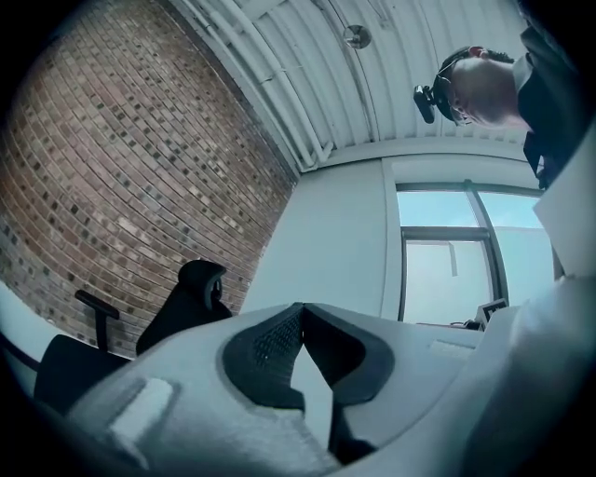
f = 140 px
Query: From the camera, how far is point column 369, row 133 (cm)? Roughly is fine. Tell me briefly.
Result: That's 127 cm.
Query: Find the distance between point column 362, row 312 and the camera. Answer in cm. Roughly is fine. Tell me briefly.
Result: About 68 cm from the camera.
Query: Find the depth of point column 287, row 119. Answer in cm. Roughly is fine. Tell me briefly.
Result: I'd estimate 108 cm.
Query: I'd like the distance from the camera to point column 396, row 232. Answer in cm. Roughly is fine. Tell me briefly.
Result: The camera is 83 cm from point column 396, row 232.
